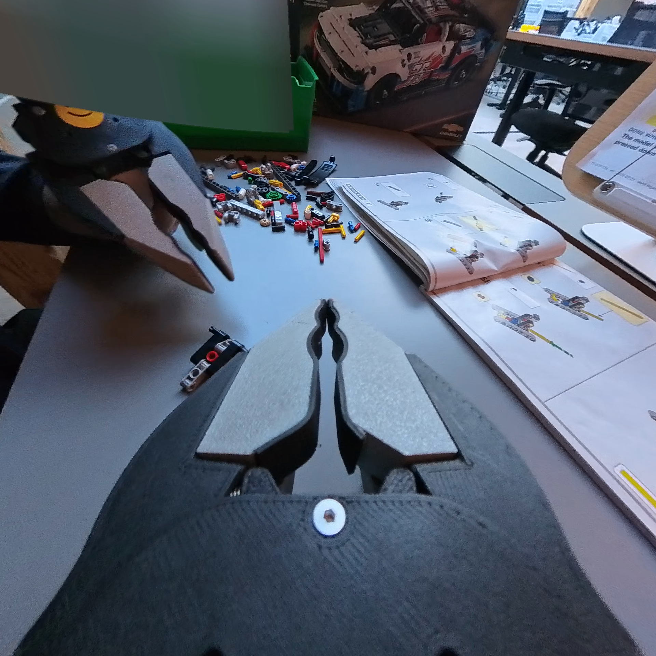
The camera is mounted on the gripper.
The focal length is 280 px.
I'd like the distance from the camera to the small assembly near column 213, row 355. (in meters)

It's roughly 0.201 meters from the lens.

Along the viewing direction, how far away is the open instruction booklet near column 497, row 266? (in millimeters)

291 millimeters, roughly.

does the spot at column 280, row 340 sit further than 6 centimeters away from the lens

yes

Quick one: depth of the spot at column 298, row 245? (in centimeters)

It's about 31.5 centimeters away.

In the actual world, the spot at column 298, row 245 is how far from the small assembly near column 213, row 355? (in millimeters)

Roughly 169 millimeters in a straight line.

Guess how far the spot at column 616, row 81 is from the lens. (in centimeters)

Around 124.5 centimeters.

